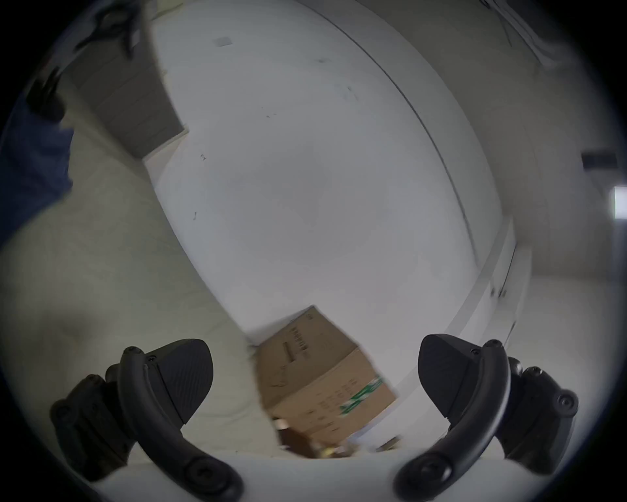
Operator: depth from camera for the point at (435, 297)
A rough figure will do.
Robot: Roughly 157 centimetres from the viewpoint.
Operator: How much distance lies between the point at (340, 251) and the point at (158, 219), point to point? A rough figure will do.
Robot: I'd say 116 centimetres.
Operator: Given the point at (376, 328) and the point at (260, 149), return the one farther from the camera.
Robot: The point at (376, 328) is deeper.
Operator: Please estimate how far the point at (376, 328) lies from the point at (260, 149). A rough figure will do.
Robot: About 160 centimetres, straight-line.
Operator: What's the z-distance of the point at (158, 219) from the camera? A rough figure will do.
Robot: Depth: 76 centimetres.
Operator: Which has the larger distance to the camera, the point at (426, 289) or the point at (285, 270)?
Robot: My answer is the point at (426, 289).
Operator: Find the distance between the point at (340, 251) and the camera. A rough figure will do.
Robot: The camera is 129 centimetres from the point at (340, 251).
